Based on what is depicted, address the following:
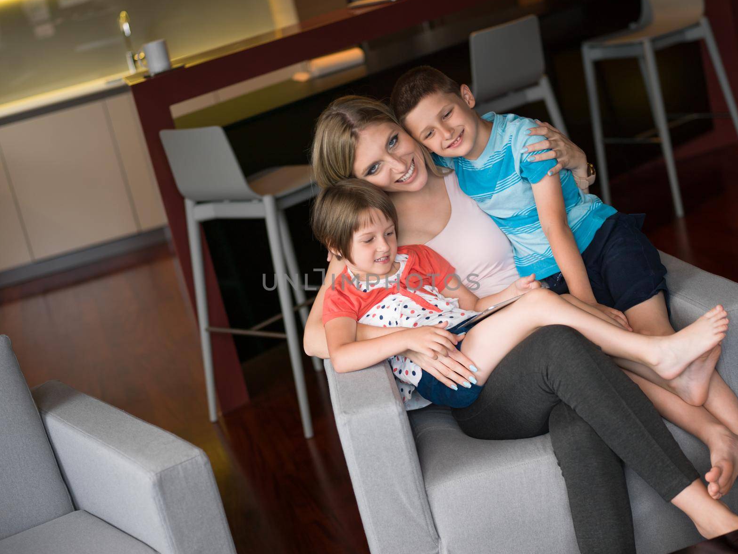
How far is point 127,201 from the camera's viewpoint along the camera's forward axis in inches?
197

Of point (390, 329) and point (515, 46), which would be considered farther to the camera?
point (515, 46)

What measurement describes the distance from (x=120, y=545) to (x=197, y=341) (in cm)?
211

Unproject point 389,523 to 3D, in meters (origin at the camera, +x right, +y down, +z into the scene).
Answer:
(0.04, 0.42, 1.36)

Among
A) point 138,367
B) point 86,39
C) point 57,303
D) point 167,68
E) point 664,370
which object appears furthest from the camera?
point 86,39

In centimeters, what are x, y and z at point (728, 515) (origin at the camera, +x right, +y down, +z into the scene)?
(56, 37, 123)

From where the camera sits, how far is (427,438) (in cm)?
153

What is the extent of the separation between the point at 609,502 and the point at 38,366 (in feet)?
9.47

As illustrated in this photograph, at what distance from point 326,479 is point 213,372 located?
0.68m

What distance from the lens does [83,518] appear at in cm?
154

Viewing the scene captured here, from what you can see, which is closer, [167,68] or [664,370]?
[664,370]

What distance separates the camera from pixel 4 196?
15.6ft

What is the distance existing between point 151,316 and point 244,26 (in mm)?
2460

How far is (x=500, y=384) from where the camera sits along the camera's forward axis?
1451 mm

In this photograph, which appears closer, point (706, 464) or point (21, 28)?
point (706, 464)

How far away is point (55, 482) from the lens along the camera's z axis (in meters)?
1.57

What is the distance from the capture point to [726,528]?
4.03ft

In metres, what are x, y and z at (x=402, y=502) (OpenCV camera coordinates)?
(0.06, 0.39, 1.36)

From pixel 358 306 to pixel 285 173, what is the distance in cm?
104

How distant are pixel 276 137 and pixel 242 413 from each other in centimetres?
97

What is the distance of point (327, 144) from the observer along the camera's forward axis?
5.53ft

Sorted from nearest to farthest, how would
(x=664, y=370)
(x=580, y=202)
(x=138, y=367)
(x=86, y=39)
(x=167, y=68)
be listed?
(x=664, y=370) < (x=580, y=202) < (x=167, y=68) < (x=138, y=367) < (x=86, y=39)

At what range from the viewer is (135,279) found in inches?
180
